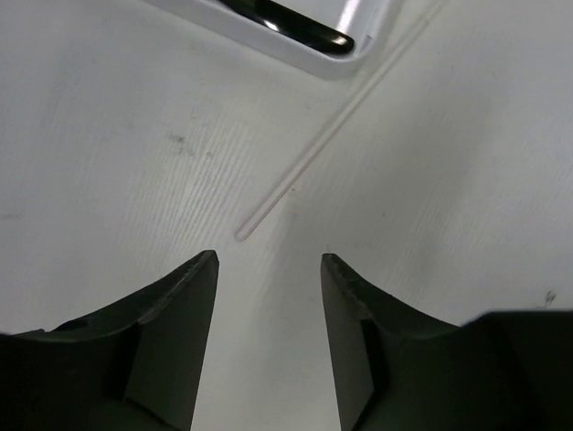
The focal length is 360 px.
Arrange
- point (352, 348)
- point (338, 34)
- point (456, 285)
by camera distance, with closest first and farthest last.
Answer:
point (352, 348)
point (338, 34)
point (456, 285)

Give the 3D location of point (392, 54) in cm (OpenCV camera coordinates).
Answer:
(6.4, -9.8, 21.7)

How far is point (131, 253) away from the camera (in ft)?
0.796

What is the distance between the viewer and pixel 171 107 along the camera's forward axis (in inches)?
8.90

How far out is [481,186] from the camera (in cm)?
22.8

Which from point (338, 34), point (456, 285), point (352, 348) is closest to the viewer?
point (352, 348)

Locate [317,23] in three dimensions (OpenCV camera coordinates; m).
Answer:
(0.018, -0.113, 0.210)

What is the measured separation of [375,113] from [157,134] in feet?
0.455

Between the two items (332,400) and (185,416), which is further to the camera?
(332,400)

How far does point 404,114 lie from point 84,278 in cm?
24.1

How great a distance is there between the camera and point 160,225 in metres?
0.239

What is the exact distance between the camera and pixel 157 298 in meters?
0.093

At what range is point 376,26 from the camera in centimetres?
21.5

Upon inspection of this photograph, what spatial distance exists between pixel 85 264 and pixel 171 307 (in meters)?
0.190

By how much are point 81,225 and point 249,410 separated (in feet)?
0.582

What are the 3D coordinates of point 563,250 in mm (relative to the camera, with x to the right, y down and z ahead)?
(181, 23, 233)

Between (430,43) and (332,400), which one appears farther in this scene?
(332,400)

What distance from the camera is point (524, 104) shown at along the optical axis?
0.219 m

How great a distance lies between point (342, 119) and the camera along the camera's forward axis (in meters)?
0.224

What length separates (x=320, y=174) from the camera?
0.754 feet

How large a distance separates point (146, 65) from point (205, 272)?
0.523 feet

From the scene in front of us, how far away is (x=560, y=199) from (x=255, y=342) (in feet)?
0.729

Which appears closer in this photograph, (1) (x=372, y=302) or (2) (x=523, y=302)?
(1) (x=372, y=302)
